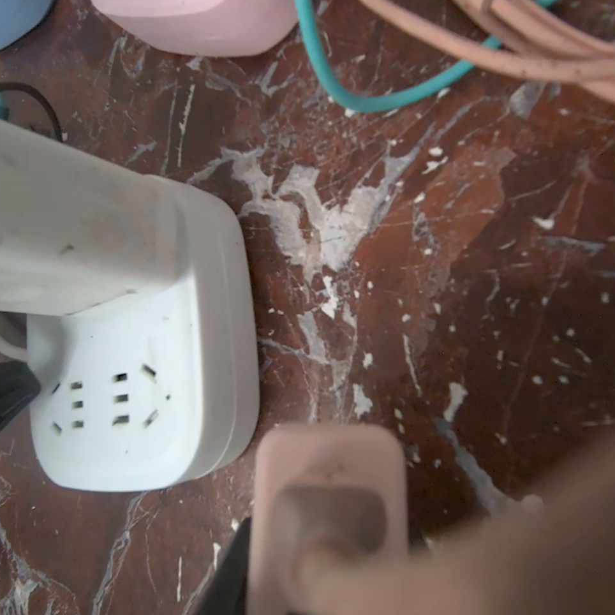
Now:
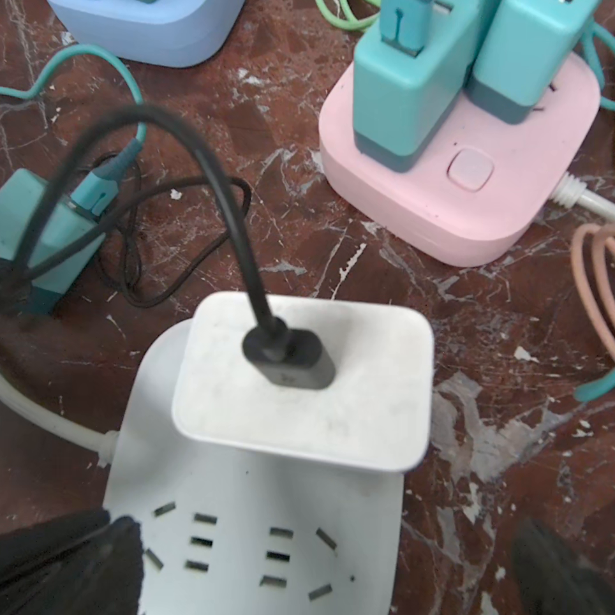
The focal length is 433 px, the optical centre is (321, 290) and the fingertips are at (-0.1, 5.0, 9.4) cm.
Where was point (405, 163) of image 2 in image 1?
out of view
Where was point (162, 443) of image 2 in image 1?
[59, 337]
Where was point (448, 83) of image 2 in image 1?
out of view
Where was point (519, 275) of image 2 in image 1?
[336, 17]
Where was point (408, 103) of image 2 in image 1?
out of view
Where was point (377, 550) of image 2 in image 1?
[180, 364]
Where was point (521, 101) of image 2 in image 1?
out of view
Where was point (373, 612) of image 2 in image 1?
[187, 421]
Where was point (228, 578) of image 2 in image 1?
[95, 426]
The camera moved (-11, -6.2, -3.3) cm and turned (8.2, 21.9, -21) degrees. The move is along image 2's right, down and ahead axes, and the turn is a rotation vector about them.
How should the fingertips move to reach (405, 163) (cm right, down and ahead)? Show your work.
Match in image 1: out of view, so can't triangulate
Depth ~ 16.3 cm
Right of the camera ~ 3.2 cm
Down from the camera ~ -4.5 cm
From the fingertips = (right, down, depth) - fingertips = (3.2, -4.5, 16.3) - (-0.1, 5.0, 9.4) = (3.3, -9.5, 6.9) cm
Between the fingers? no
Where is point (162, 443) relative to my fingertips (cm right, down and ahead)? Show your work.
Match in image 1: (59, 337)
Lens distortion: small
With the camera's turn undone = (59, 337) rotated by (-8.2, -21.9, 21) degrees = (-271, 253)
Disparity in x = -271 - 162 = -433 px
Pixels from centre = -271 - 321 = -592 px
Depth = (focal length * move right - pixels from centre * move ahead) / disparity = (433 * (-11) - (-592) * (-3.3)) / (-433) = (-4763 - 1953.6) / (-433) = -6716.6 / (-433) = 15.5 cm
Right of the camera ~ -5.7 cm
Down from the camera ~ 5.1 cm
From the fingertips = (right, down, depth) - fingertips = (-5.7, 5.1, 15.5) - (-0.1, 5.0, 9.4) = (-5.6, 0.1, 6.1) cm
Between the fingers? no
